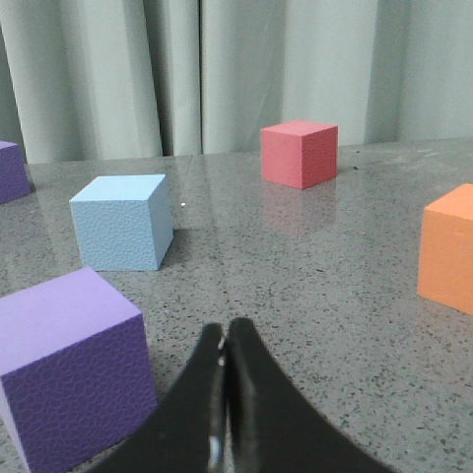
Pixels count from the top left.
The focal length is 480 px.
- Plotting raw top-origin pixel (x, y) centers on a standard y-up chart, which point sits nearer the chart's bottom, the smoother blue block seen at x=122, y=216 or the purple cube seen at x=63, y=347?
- the smoother blue block
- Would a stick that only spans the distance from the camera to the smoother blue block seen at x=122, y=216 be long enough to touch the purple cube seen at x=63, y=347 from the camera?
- yes
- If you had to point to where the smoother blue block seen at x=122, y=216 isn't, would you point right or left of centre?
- right
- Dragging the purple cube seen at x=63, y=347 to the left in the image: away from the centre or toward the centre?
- away from the centre
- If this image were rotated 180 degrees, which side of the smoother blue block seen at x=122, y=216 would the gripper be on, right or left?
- left
